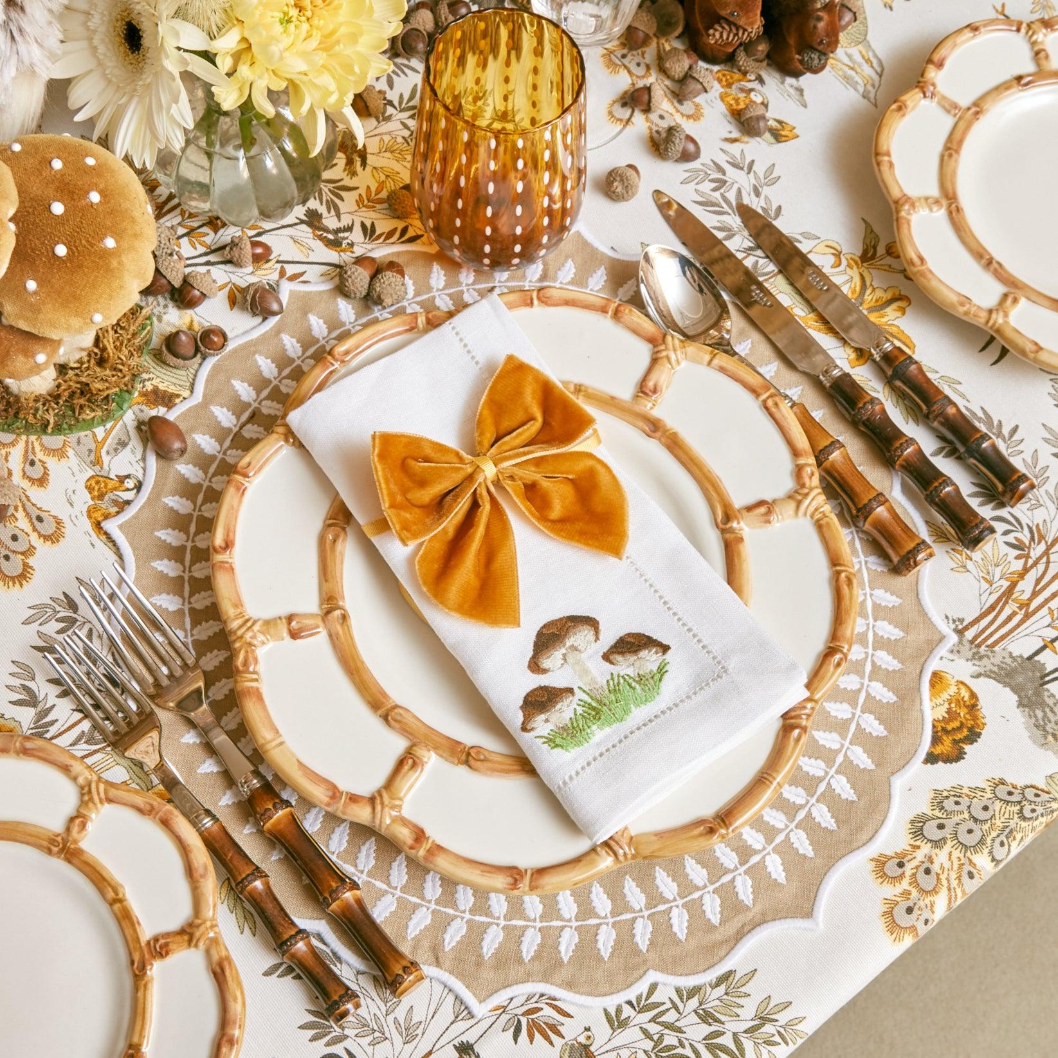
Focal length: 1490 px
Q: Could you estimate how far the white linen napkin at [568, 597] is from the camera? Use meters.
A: 0.638 m
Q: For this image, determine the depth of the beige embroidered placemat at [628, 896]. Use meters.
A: 0.639 m
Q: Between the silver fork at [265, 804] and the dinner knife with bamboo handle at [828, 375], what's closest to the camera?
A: the silver fork
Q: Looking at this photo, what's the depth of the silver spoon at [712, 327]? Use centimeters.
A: 73.4 cm
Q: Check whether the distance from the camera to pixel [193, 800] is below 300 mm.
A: no
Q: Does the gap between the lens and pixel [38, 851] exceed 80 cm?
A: no
